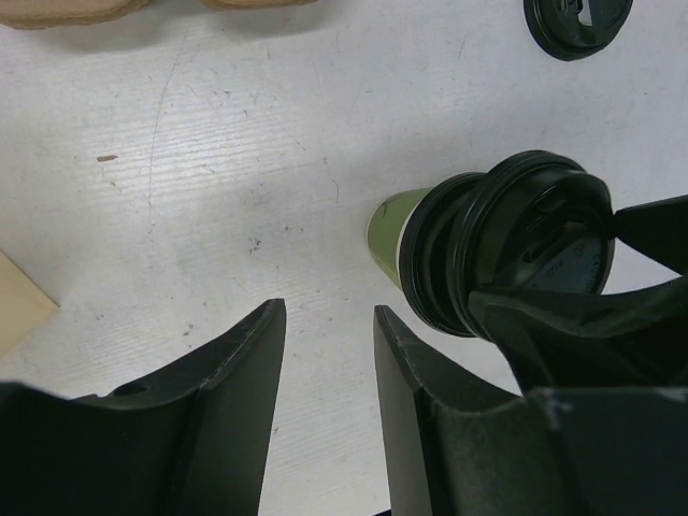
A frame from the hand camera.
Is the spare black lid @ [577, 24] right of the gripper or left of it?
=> Right.
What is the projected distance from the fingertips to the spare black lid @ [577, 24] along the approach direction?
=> 261 millimetres.
